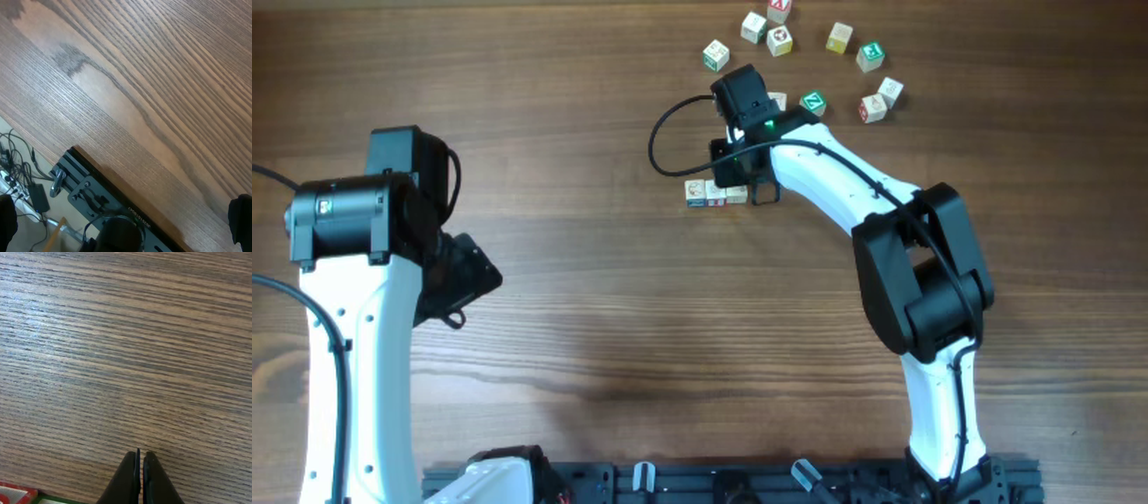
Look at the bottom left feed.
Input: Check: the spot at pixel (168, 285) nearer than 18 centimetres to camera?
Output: Yes.
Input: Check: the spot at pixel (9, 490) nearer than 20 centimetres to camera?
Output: Yes.
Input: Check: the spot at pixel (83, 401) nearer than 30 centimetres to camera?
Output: Yes.
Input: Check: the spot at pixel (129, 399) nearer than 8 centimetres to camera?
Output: No.
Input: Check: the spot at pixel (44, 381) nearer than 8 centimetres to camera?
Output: No.
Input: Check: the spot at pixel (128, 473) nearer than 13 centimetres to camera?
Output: Yes.
